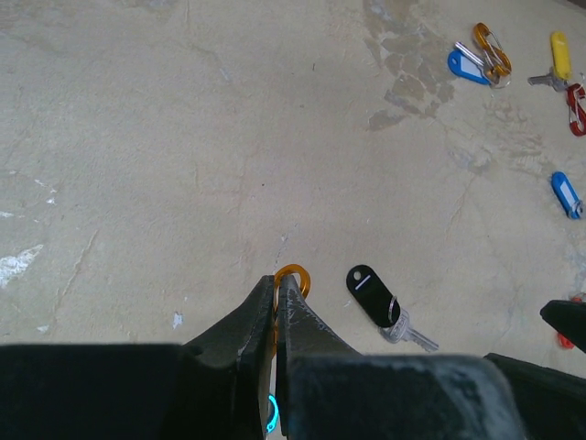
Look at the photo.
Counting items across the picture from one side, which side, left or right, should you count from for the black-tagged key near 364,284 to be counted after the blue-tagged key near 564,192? right
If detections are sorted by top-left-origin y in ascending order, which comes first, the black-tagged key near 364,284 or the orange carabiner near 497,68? the orange carabiner
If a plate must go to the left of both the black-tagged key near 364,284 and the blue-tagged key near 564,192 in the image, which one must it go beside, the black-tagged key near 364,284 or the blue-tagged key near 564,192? the black-tagged key
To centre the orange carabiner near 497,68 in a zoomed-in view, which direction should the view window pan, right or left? right
